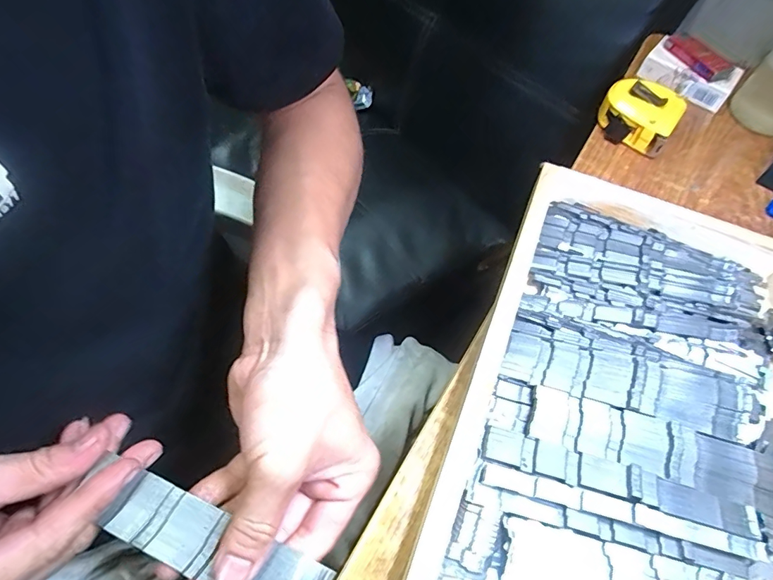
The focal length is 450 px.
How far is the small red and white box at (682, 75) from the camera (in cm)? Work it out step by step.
Endpoints: (647, 54), (731, 93)
Physical size ≈ 9.5 cm
Size in the image = √((731 - 647)² + (93 - 54)²) = 93 px
Distance from the camera = focal length × physical size / size in the image = 450 × 9.5 / 93 = 46.0 cm
